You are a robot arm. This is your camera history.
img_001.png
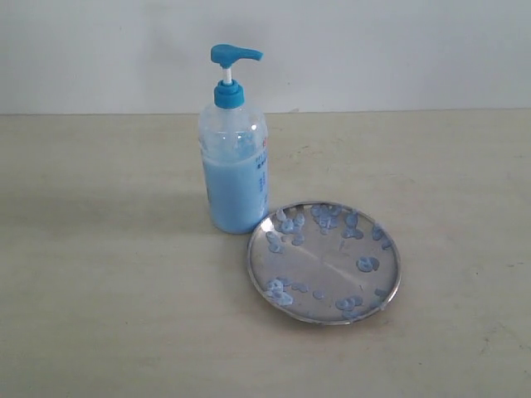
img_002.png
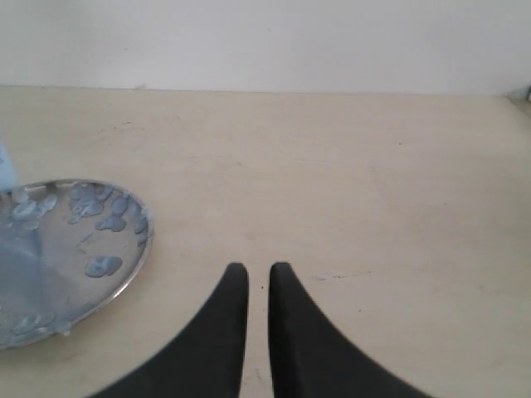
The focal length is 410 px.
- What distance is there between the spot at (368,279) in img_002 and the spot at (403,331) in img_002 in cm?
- 5.1cm
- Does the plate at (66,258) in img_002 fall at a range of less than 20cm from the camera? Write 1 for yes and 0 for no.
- 0
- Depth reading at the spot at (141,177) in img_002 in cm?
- 46.7cm
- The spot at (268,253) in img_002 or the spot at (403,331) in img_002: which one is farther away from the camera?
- The spot at (268,253) in img_002
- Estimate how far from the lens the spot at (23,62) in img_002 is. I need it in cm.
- 63.1cm
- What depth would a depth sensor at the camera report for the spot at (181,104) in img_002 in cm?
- 61.9cm
